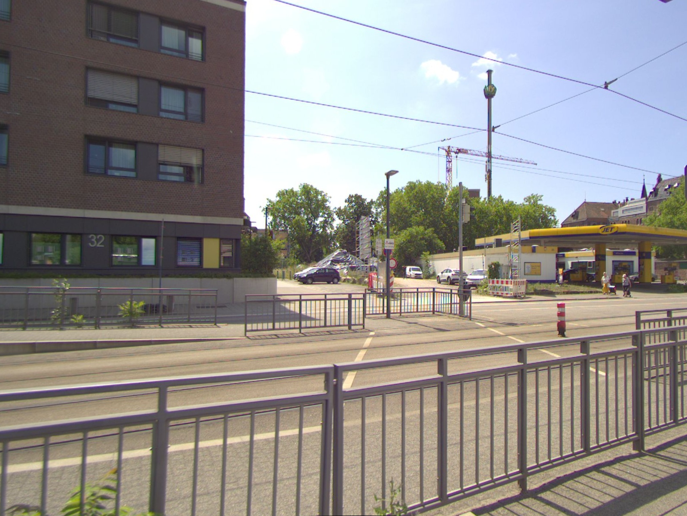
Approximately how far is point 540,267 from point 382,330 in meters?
35.7

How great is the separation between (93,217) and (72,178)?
5.78 ft

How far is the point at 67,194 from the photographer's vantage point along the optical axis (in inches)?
740

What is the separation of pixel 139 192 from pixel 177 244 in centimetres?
280

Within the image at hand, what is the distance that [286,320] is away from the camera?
1216 centimetres

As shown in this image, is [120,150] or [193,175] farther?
[193,175]

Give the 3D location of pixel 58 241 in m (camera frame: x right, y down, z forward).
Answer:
(-12.29, -0.67, 18.87)

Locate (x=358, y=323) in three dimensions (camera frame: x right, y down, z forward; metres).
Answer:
(0.44, 1.75, 11.77)

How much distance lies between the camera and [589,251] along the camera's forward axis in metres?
64.4

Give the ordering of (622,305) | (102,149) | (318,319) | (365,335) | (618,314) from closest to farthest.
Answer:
(365,335)
(318,319)
(618,314)
(622,305)
(102,149)

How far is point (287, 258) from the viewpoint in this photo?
6529 centimetres

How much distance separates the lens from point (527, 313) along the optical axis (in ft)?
46.1

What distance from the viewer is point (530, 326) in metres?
10.9

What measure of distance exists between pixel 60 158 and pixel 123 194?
8.80ft

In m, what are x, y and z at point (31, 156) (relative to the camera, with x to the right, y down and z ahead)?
(-12.97, -4.07, 18.27)

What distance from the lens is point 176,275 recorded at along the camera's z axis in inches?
766

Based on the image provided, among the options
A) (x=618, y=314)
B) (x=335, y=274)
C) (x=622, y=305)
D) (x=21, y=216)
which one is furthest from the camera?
(x=335, y=274)

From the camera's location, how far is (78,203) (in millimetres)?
18919

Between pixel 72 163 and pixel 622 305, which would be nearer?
pixel 622 305

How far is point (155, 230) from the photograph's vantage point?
20.2 metres

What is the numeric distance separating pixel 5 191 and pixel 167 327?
12.9m

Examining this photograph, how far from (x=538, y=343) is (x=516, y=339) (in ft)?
2.24

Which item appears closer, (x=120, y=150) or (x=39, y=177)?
(x=39, y=177)
